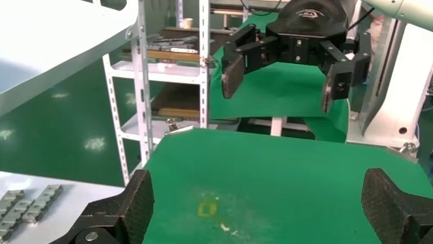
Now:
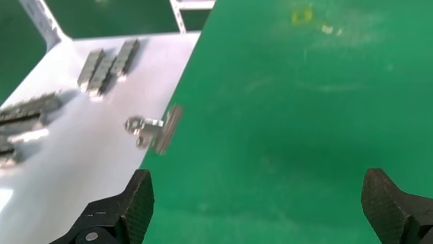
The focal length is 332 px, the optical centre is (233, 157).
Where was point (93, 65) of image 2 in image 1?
[6, 207]
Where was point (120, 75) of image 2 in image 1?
[31, 223]
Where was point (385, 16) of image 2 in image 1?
[273, 224]
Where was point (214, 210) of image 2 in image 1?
out of view
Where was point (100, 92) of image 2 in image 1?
[3, 239]
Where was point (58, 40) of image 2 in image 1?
out of view
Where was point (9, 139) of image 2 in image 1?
out of view
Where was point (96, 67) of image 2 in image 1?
[8, 209]
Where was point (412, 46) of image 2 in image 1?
out of view
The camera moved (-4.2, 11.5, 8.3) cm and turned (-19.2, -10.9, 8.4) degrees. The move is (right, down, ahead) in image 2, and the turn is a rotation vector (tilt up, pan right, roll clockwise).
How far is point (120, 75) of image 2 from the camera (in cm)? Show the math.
Same point in image 1: (31, 223)
Lens distortion: small
Without the rotation = (31, 223) rotated by (19.2, 10.9, -8.4) degrees = (115, 131)
Parallax in y = 131 - 75 = 56 px
Pixels from centre = 131 - 157 = -26 px
Depth = (focal length * move down - pixels from centre * move ahead) / parallax = (332 * 11.5 - (-26) * 8.3) / 56 = (3818 - (-215.8)) / 56 = 4033.8 / 56 = 72.0 cm
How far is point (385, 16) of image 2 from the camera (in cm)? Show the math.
Same point in image 1: (273, 224)
Lens distortion: small
Without the rotation = (273, 224) rotated by (19.2, 10.9, -8.4) degrees = (341, 100)
Parallax in y = 100 - 16 = 84 px
Pixels from centre = 100 - 157 = -57 px
Depth = (focal length * move down - pixels from centre * move ahead) / parallax = (332 * 11.5 - (-57) * 8.3) / 84 = (3818 - (-473.1)) / 84 = 4291.1 / 84 = 51.1 cm
